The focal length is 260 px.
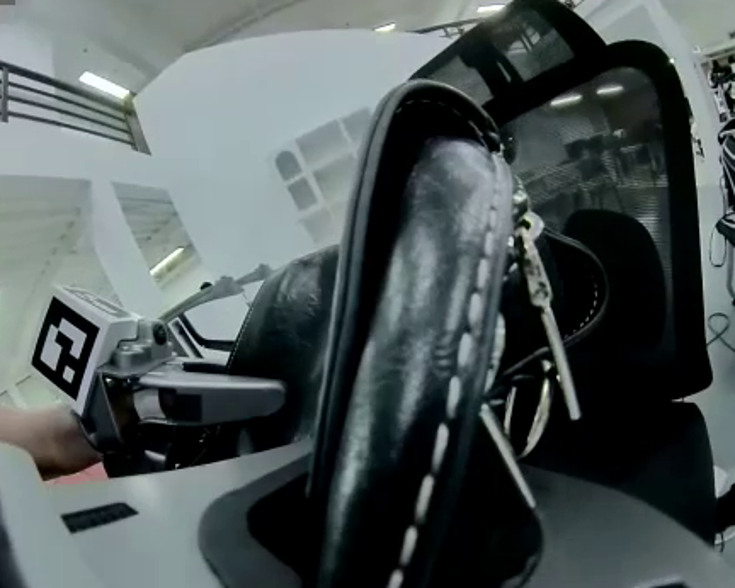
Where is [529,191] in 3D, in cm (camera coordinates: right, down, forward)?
(25.8, -16.9, 35.7)

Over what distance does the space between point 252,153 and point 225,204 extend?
517 millimetres

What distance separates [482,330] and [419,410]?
0.028m

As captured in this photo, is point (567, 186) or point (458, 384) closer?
point (458, 384)

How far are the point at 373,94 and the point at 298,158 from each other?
84.1 cm

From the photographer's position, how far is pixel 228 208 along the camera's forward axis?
84.36 inches

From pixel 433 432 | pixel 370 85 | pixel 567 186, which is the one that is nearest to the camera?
pixel 433 432

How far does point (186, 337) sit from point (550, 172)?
5.032 ft

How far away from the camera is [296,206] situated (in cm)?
209.3

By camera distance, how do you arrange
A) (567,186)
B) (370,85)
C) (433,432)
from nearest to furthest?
(433,432) → (567,186) → (370,85)

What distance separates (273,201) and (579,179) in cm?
220.9

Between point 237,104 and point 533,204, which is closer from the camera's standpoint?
point 533,204

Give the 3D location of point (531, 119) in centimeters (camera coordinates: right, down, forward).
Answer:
(26.0, -28.5, 32.8)

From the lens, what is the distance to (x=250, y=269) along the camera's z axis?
2.237 meters

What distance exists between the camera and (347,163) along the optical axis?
201.7cm

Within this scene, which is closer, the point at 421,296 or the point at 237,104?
the point at 421,296

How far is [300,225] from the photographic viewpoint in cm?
212.5

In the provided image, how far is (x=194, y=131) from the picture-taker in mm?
2001

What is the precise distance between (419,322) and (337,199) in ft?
7.141

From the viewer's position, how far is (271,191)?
2.075 metres

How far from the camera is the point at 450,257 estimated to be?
7.5 cm

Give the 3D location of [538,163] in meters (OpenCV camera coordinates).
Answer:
(0.266, -0.209, 0.336)

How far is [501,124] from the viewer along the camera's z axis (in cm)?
37.2
